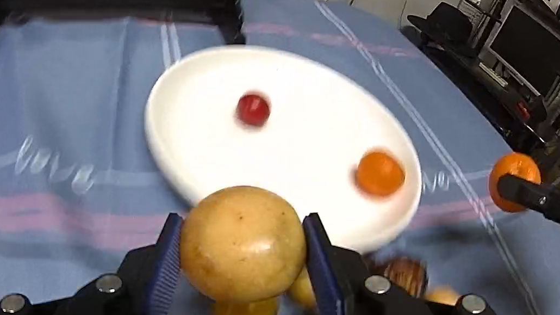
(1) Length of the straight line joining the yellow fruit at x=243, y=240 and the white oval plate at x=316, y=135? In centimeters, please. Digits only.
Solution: 25
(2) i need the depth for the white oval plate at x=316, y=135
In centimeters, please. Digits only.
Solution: 33
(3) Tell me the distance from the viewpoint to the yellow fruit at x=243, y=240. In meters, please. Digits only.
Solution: 0.10
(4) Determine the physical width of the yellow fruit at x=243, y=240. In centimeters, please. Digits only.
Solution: 4
